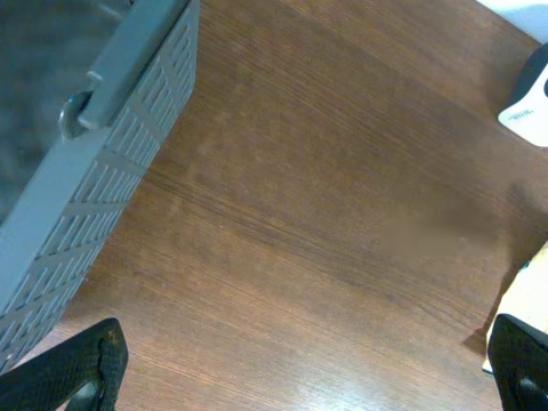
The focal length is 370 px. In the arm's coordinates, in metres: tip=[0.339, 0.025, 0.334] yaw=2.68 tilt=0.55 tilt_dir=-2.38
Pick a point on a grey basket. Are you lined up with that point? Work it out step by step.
Grey basket: pixel (14, 292)
Going straight down, the gripper lands at: (249, 251)
Error right in the picture ≈ -0.106 m
Error up in the picture ≈ 0.001 m
Picture right, in the arm's axes = (cos(yaw), sin(yaw)) = (cos(2.68), sin(2.68)) = (-0.895, 0.445)
Picture up, in the arm's axes = (-sin(yaw), cos(yaw)) = (-0.445, -0.895)
Move = error right × picture right + error up × picture up = -0.106 × (-0.895, 0.445) + 0.001 × (-0.445, -0.895) = (0.094, -0.048) m
Target = tip + move = (0.339, 0.025) + (0.094, -0.048) = (0.433, -0.023) m
Length of the move = √(0.094² + (-0.048)²) = 0.106 m
Lined up (within 0.02 m)? 0.106 ≥ 0.02, so no
